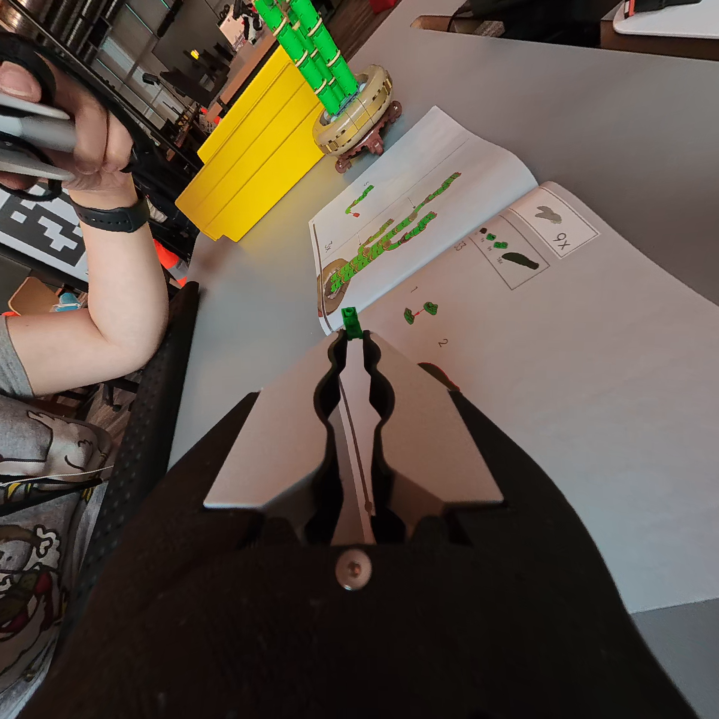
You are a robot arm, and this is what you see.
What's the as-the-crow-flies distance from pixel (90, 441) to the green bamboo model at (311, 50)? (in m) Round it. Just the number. 0.56
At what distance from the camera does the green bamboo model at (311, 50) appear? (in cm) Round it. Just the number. 29
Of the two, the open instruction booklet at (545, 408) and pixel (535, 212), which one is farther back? pixel (535, 212)
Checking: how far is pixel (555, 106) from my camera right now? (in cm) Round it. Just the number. 21
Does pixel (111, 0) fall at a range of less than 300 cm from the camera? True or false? false
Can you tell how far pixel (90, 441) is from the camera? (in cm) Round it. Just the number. 44
